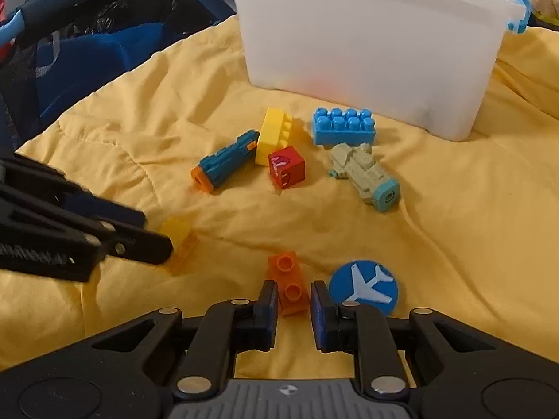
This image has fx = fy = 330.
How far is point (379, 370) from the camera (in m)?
0.062
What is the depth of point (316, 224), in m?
0.215
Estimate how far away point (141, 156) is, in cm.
26.7
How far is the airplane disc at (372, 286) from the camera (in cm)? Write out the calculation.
Actual size ~ 3.9 cm
Endpoints: (331, 276), (398, 293)
Apparent size = sqrt((398 - 331)**2 + (293 - 276)**2) = 69 px
Depth = focal length * actual size / apparent size = 330 * 3.9 / 69 = 18.7 cm
